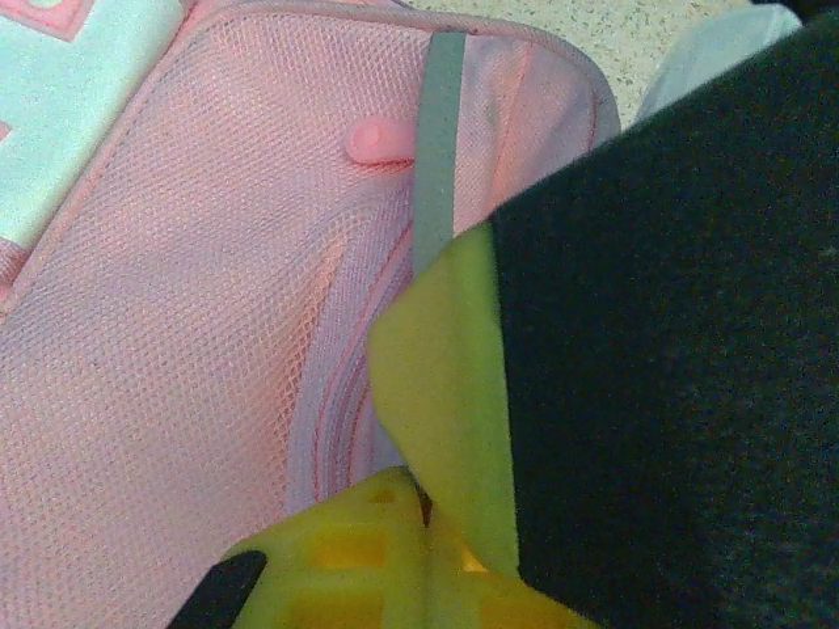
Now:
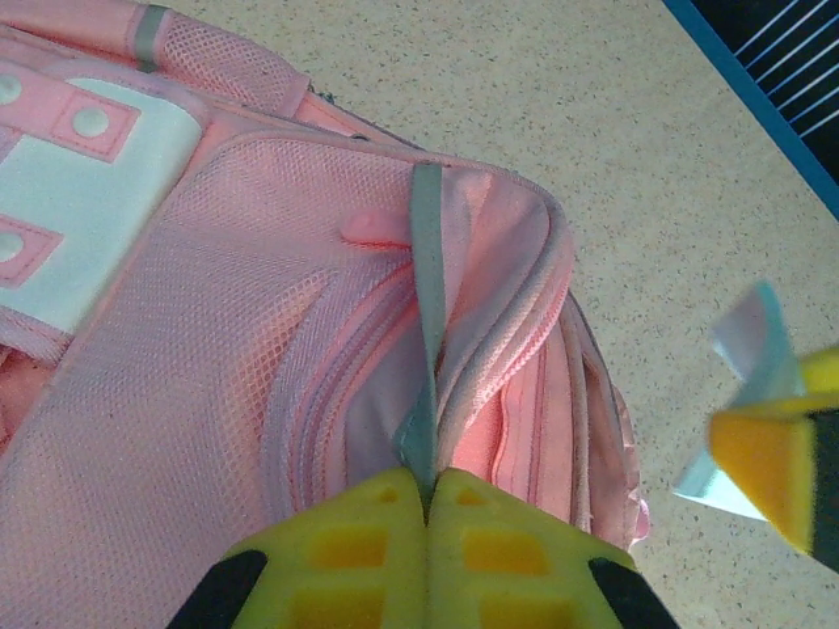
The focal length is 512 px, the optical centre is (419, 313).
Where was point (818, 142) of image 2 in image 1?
out of view
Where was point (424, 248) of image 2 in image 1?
moved
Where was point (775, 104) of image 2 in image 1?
out of view
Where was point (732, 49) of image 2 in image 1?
out of view
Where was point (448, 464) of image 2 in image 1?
moved
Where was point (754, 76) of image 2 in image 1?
out of view
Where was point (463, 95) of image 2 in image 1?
out of view
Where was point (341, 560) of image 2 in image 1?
on the gripper
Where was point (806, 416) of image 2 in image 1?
out of view
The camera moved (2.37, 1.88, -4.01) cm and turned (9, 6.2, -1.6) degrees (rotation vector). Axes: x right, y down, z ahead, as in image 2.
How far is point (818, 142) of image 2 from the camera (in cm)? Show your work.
Match in image 1: out of view, so can't triangulate
Depth by eye ~ 52.1 cm
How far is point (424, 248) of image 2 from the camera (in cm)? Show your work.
Match in image 1: it moved, so can't triangulate
Depth by eye ~ 12.8 cm
